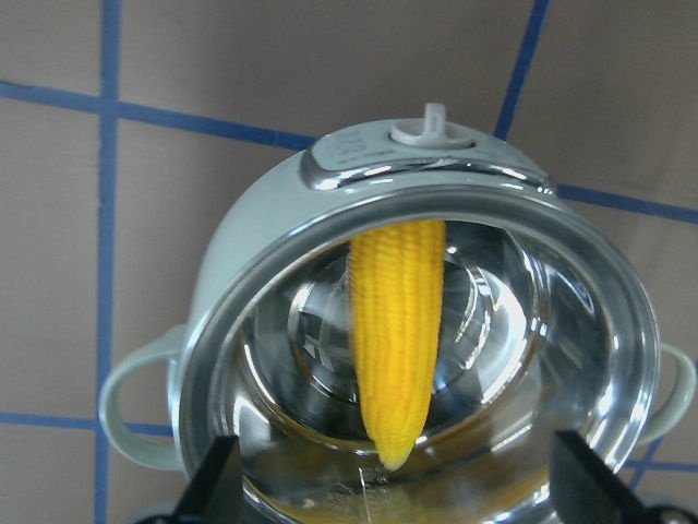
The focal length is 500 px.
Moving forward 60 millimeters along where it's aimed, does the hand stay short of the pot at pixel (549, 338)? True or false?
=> True.
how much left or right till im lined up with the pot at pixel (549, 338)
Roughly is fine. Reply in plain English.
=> With respect to the gripper tips, the lateral displacement of the pot at pixel (549, 338) is 10 centimeters right.
